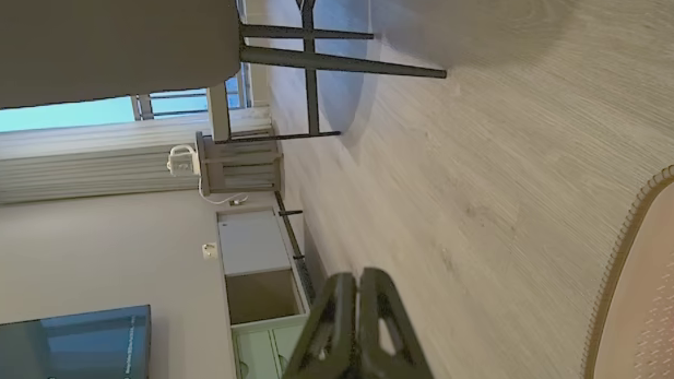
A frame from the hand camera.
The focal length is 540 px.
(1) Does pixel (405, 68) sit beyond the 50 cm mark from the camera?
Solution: Yes.
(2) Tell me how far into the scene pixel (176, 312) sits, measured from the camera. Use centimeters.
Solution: 270.5 cm.
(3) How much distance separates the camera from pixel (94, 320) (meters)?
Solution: 2.521 m.
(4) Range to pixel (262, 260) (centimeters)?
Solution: 248.4 cm.
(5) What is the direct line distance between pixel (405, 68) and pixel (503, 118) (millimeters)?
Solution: 263 mm.
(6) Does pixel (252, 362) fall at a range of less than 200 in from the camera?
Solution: Yes.
